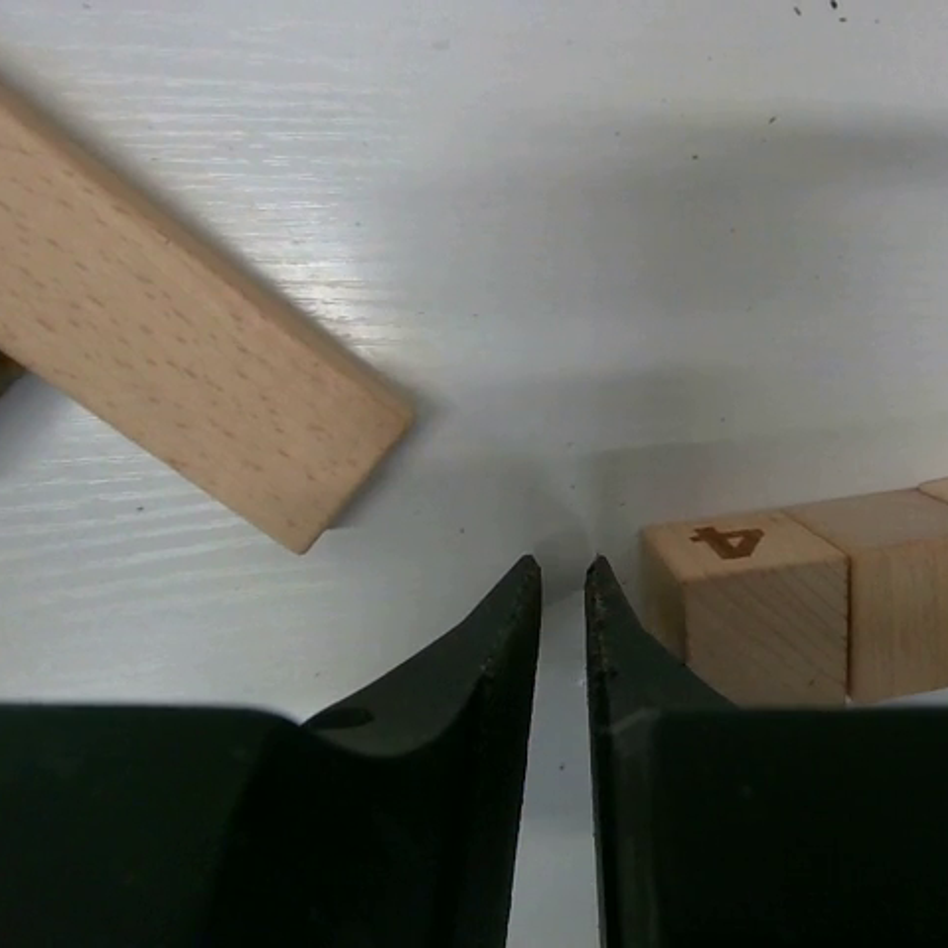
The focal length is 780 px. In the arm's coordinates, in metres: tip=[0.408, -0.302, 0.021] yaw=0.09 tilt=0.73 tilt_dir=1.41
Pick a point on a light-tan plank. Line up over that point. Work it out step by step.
Light-tan plank: pixel (83, 281)
Where the gripper would land: (556, 562)
Gap right in the picture ≈ -0.074 m
Gap up in the picture ≈ 0.052 m
Picture right, in the arm's axes = (cos(yaw), sin(yaw)) = (cos(0.09), sin(0.09)) = (0.996, 0.090)
Picture up, in the arm's axes = (-sin(yaw), cos(yaw)) = (-0.090, 0.996)
Move = gap right · picture right + gap up · picture up = -0.074 · (0.996, 0.090) + 0.052 · (-0.090, 0.996) = (-0.078, 0.045) m
New position = tip + move = (0.408, -0.302) + (-0.078, 0.045) = (0.330, -0.257) m
Distance to move = √((-0.078)² + 0.045²) = 0.090 m
Already lined up (within 0.02 m)? 0.090 ≥ 0.02, so no
